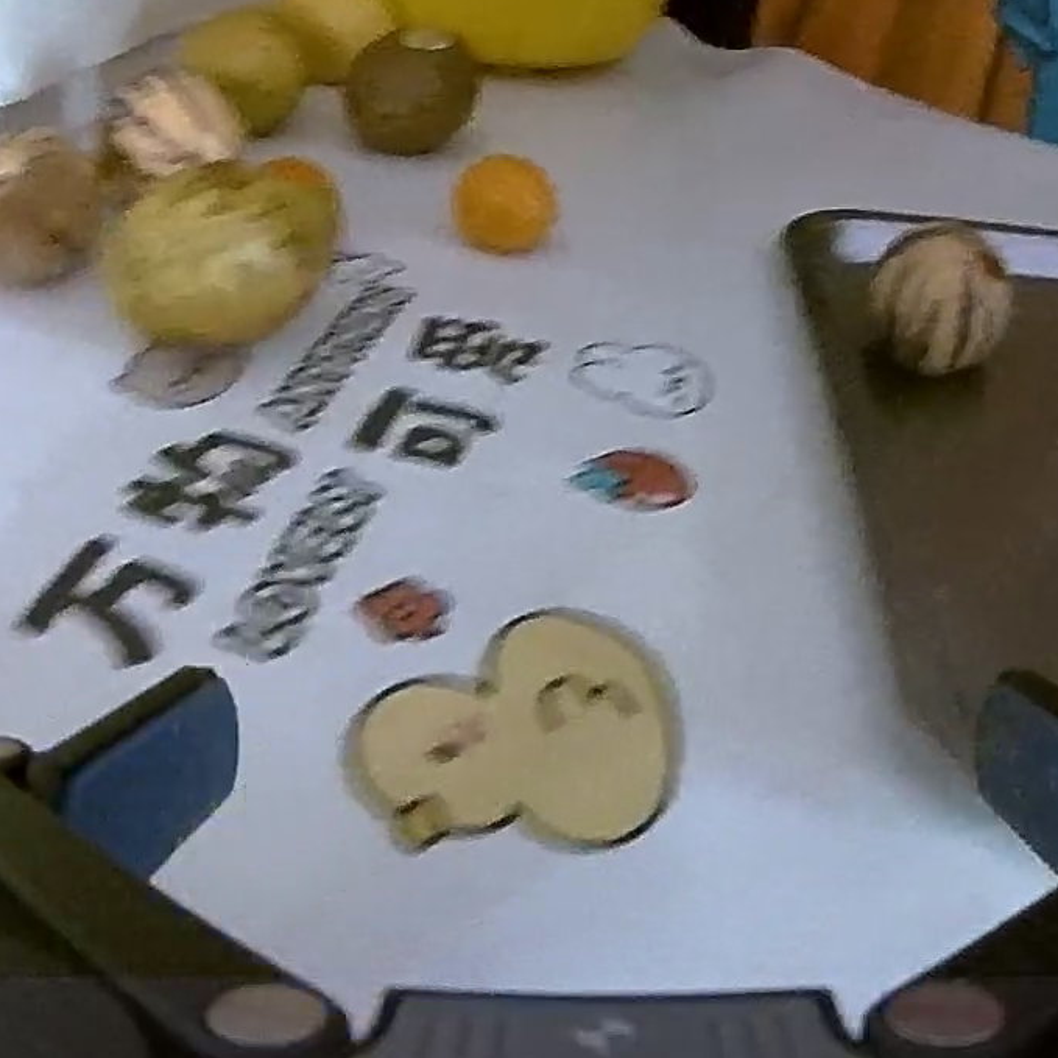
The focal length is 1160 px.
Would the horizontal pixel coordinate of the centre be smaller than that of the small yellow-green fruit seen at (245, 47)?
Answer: no
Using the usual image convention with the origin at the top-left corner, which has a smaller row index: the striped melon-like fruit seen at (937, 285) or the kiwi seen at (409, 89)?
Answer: the kiwi
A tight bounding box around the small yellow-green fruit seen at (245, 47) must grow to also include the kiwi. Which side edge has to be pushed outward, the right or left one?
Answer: right
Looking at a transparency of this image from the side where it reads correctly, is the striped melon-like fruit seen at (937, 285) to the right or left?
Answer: right
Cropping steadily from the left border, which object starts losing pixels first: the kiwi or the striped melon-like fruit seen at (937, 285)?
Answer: the kiwi
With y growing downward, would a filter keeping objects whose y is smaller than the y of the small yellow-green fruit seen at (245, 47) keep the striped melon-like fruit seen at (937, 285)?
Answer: no
